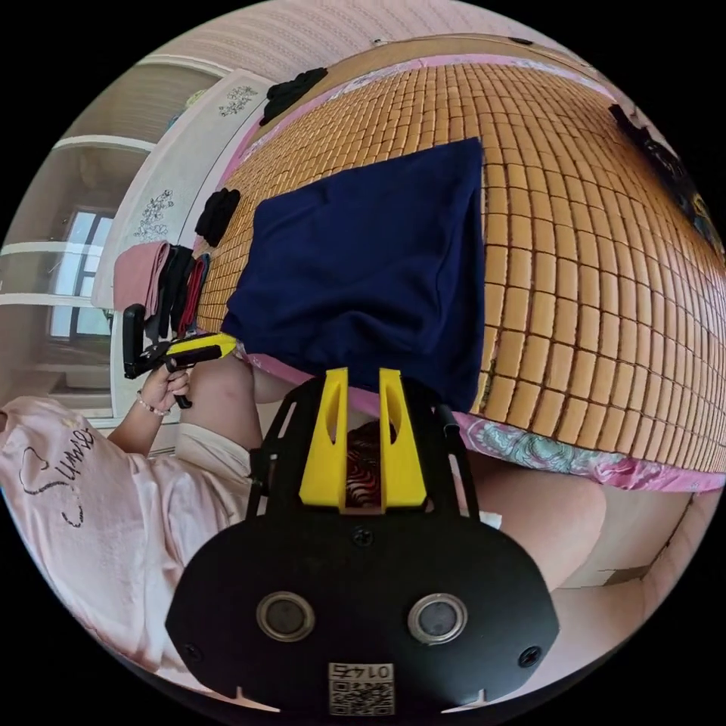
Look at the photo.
Give me the depth of the point at (476, 414). Report lengths in cm. Format: JSON Answer: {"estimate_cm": 16.9}
Is the point at (273, 279) or is the point at (248, 225) the farther one from the camera? Format: JSON Answer: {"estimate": "point at (248, 225)"}
So how far away from us is the point at (242, 249) in this picture (cm)? Format: JSON Answer: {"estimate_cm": 39.5}
How do the point at (426, 480) and the point at (479, 342) compare, which is closer to the camera? Format: JSON Answer: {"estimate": "point at (426, 480)"}
Give the depth of the point at (346, 263) relative to the camera. Report lengths in cm. Format: JSON Answer: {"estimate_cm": 23.6}
How far is the point at (479, 342) located from the point at (426, 480) (cm)? Format: JSON Answer: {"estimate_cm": 13.8}
